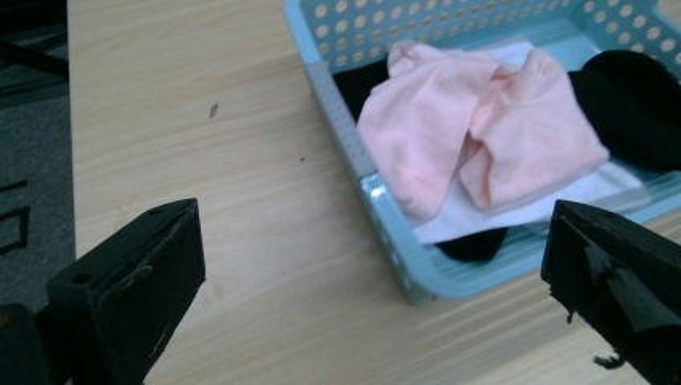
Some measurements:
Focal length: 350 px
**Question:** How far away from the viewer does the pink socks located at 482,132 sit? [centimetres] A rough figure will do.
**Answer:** 24 cm

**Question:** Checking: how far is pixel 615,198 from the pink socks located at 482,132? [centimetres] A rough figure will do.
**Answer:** 9 cm

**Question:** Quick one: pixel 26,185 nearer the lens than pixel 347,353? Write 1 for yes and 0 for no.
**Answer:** 0

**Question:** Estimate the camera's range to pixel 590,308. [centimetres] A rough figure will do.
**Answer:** 7 cm

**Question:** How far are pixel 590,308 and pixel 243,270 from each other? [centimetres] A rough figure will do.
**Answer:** 20 cm

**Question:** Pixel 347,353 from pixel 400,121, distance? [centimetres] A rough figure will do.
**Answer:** 15 cm

